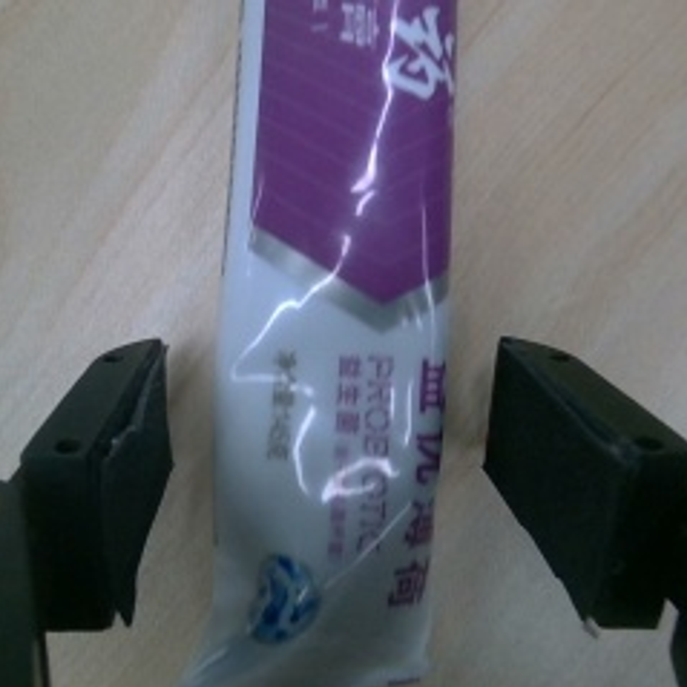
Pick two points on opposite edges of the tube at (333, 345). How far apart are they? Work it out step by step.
Actual size ~ 3.4 cm
Edges: (219, 338), (446, 353)
Size in the image = sqrt((446 - 219)**2 + (353 - 338)**2) = 227 px
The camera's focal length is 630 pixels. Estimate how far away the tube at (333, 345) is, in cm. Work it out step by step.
Distance = focal length * actual size / size in the image = 630 * 3.4 / 227 = 9.4 cm
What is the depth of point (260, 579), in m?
0.093
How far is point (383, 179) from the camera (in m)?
0.092
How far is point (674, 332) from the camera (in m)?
0.116
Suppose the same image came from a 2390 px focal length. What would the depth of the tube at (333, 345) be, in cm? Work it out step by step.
Distance = focal length * actual size / size in the image = 2390 * 3.4 / 227 = 35.8 cm
